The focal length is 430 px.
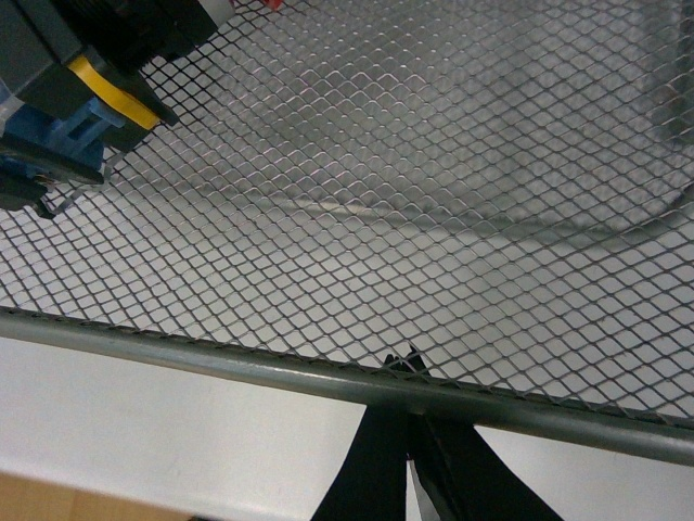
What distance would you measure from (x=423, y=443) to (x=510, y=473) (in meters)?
0.016

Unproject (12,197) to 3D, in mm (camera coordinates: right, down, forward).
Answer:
(-99, -20, 127)

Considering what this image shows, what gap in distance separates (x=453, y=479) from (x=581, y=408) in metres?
0.028

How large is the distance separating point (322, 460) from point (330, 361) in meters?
0.106

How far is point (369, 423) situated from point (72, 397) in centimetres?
17.6

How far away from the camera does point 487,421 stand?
76 millimetres

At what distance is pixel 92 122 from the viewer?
0.385 ft

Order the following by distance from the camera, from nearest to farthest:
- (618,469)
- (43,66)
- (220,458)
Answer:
(43,66), (618,469), (220,458)

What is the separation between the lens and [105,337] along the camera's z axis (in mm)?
84

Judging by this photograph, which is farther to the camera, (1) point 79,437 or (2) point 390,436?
(1) point 79,437

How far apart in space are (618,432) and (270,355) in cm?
6.2

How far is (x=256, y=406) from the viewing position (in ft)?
0.583

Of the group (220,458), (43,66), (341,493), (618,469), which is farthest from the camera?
(220,458)

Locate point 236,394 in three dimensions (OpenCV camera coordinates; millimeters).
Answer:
(-46, 54, 179)

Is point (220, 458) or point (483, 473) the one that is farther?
point (220, 458)

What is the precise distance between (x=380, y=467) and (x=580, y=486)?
0.417ft

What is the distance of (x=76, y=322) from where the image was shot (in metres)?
0.088

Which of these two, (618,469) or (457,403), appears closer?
(457,403)

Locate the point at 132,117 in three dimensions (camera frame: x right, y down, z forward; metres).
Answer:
(-0.057, -0.039, 0.113)

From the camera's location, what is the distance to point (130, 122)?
0.120 metres

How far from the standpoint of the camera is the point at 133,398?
0.187 metres

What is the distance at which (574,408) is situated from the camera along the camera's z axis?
7.5 centimetres

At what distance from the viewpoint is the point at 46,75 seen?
9.6 centimetres
